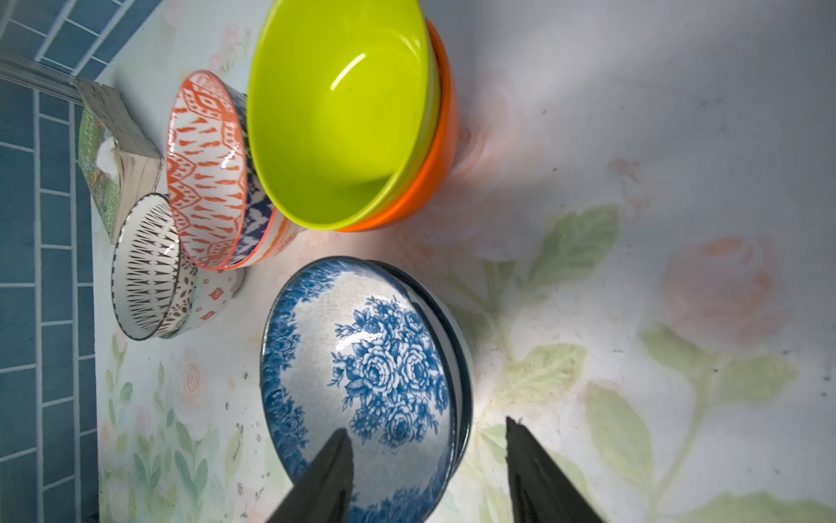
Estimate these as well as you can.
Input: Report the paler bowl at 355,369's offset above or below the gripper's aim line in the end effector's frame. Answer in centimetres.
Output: down 4.2 cm
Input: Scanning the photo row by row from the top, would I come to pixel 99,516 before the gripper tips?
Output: no
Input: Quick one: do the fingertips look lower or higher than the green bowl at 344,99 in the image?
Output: lower
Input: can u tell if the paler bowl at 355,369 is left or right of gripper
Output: left
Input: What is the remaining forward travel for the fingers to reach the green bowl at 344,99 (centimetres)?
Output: roughly 13.3 cm
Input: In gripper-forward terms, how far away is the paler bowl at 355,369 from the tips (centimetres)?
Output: roughly 7.2 cm
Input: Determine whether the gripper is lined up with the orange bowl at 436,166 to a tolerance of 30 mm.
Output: no
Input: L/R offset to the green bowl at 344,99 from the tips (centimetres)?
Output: left 4.7 cm
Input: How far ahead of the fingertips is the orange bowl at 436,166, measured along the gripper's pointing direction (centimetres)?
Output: roughly 8.2 cm
